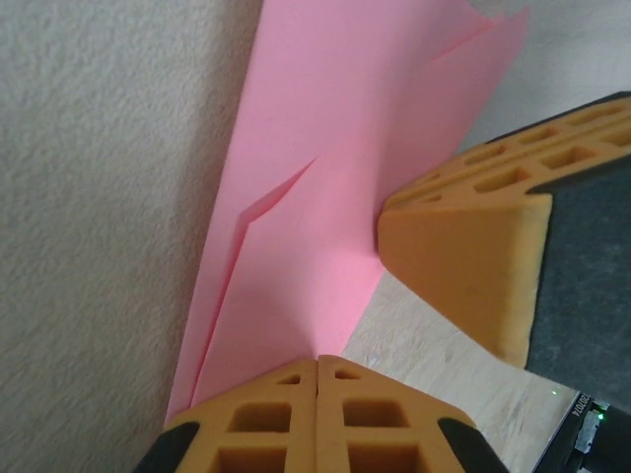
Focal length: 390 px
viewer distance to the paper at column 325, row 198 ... 81 mm
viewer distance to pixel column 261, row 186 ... 70 mm
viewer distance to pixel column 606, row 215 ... 60 mm
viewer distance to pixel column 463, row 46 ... 100 mm
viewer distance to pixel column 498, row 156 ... 90 mm
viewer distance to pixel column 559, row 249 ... 64 mm
